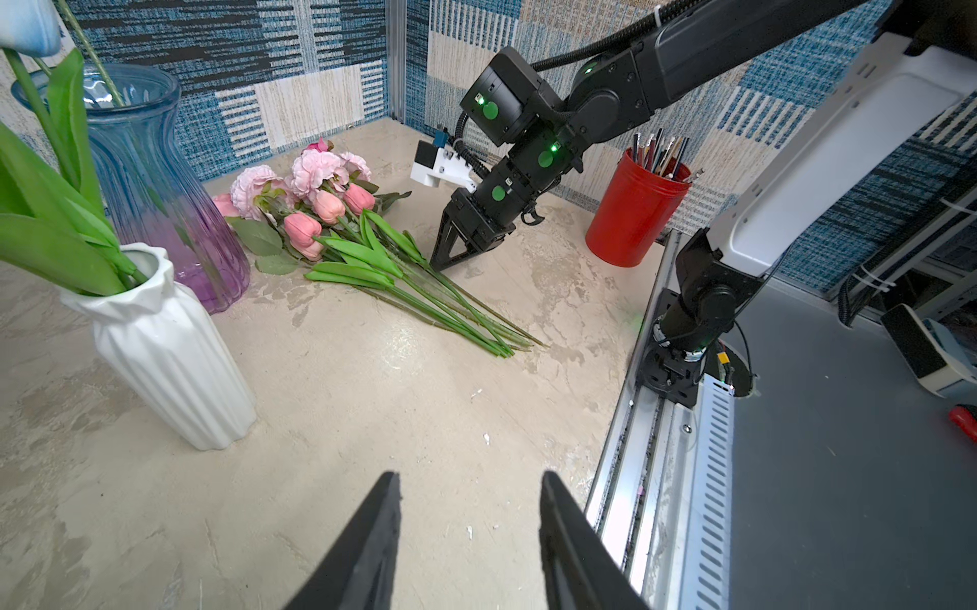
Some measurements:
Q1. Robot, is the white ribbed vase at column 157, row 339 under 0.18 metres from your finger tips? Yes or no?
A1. No

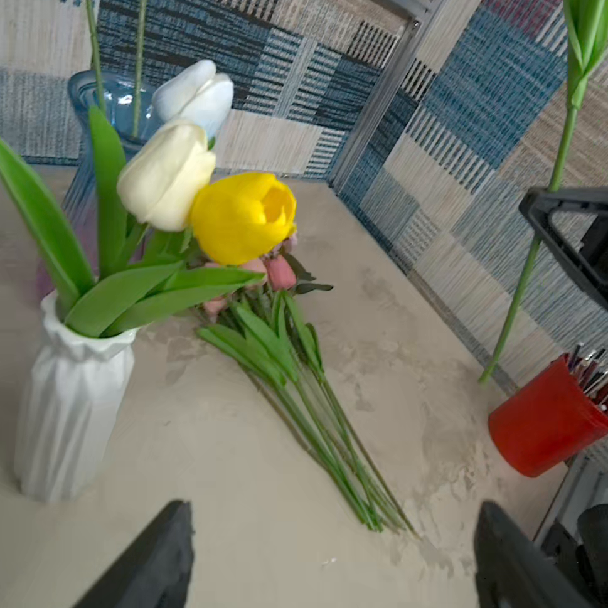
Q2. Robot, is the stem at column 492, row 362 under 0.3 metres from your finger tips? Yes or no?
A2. No

